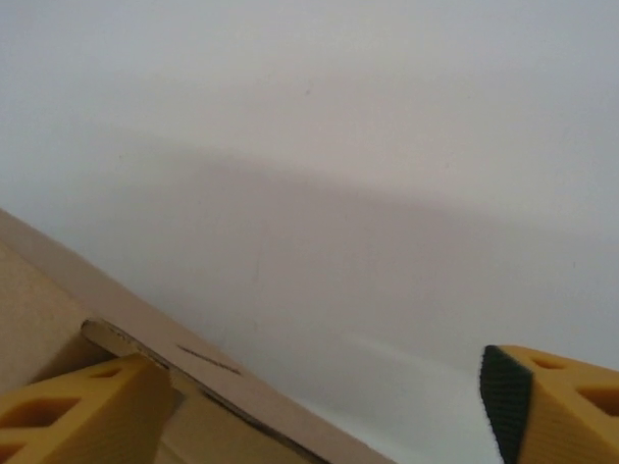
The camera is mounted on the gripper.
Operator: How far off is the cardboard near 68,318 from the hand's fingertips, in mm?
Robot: About 60 millimeters.
